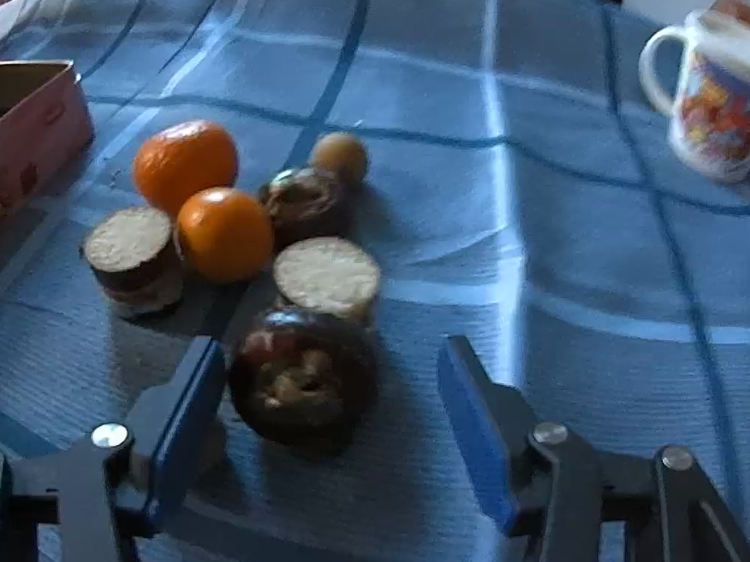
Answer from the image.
object width the larger dark brown fruit located at [303, 369] (millimeters):
39
camera range to the larger dark brown fruit located at [303, 369] (millimeters):
108
